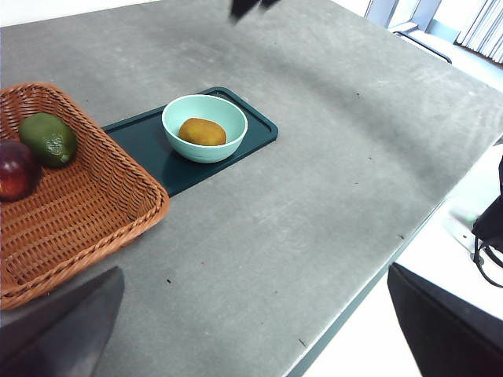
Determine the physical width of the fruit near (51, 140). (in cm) 5.0 cm
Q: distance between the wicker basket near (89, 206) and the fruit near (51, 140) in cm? 8.9 cm
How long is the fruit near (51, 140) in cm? 7.4 cm
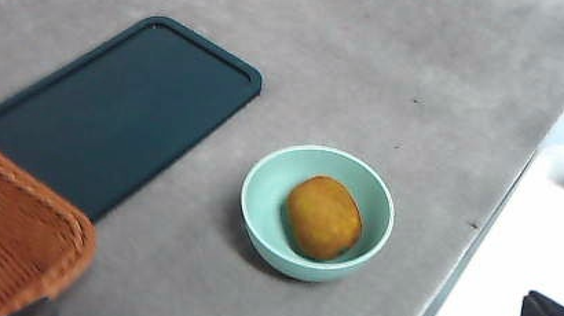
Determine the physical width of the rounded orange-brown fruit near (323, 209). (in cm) 5.5 cm
